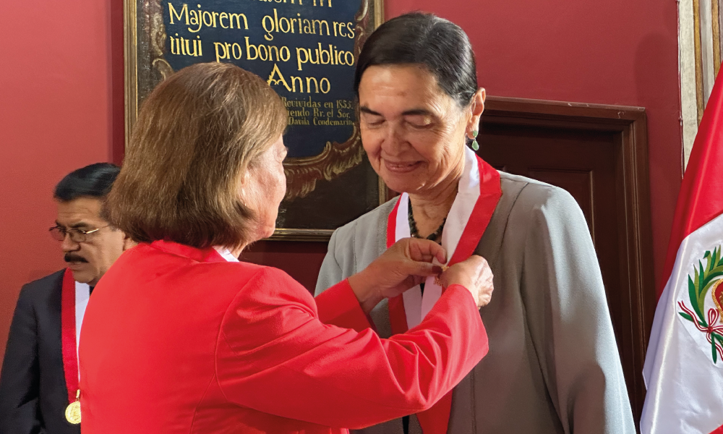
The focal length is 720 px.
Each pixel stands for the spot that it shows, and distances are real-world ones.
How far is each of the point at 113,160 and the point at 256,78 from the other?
1672mm

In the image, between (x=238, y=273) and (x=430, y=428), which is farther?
(x=430, y=428)

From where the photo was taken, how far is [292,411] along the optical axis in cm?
105

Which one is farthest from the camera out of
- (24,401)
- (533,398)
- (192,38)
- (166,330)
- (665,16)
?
(665,16)

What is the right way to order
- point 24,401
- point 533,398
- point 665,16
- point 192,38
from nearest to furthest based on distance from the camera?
point 533,398, point 24,401, point 192,38, point 665,16

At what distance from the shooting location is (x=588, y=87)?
3377 mm

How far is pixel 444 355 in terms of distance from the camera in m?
1.16

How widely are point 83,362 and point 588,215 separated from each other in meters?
2.79

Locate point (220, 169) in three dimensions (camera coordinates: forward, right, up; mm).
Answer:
(1128, -220, 74)

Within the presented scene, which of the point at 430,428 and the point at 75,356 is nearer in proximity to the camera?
the point at 430,428

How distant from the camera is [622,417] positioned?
142 centimetres

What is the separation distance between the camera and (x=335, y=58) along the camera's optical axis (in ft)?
9.78

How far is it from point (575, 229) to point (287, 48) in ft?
5.73

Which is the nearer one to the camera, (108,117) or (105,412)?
(105,412)

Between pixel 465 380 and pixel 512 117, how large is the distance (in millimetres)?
1968

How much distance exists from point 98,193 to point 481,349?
5.27 feet

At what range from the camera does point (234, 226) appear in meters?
1.15

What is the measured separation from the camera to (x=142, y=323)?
1067 mm

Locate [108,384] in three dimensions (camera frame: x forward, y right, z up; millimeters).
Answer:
(1102, -386, -255)

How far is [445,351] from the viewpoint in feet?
3.80

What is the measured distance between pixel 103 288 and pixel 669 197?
2.99 m

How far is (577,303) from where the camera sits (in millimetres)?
1446

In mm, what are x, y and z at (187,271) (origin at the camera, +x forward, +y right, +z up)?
(1092, -262, -82)
